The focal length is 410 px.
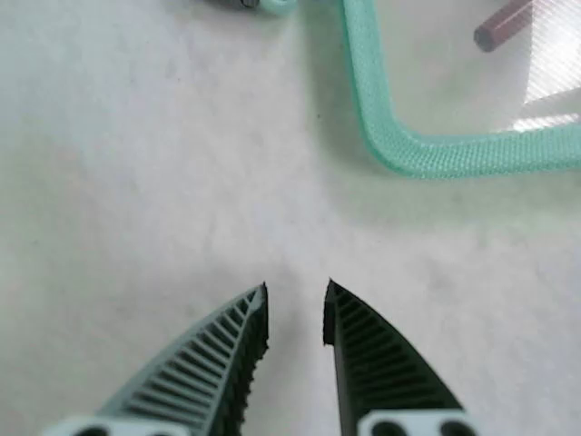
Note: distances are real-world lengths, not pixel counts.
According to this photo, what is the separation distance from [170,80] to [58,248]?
91mm

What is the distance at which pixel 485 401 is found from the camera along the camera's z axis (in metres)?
0.167

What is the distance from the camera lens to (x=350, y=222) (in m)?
0.177

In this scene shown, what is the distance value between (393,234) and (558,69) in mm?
99

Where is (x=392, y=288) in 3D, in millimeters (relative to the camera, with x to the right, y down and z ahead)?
(43, 27, 174)

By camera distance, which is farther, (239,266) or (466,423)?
(239,266)

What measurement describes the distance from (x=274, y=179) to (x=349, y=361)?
0.099 metres

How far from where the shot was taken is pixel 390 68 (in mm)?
181

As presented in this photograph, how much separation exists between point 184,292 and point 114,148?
74mm

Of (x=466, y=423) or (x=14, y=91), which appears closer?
(x=466, y=423)

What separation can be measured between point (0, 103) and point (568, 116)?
25.6 centimetres

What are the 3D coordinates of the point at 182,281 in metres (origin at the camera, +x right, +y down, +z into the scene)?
(-0.047, 0.025, 0.179)

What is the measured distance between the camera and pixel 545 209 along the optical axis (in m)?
0.173

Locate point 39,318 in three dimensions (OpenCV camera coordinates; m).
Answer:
(-0.111, 0.042, 0.182)

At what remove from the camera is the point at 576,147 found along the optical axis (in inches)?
6.38

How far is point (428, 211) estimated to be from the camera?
0.176 m

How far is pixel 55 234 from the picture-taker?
18.6 cm

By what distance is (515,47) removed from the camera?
0.177 m

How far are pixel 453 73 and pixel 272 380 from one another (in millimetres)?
153

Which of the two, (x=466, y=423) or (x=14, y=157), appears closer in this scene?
(x=466, y=423)

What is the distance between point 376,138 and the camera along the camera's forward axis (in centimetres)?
16.9
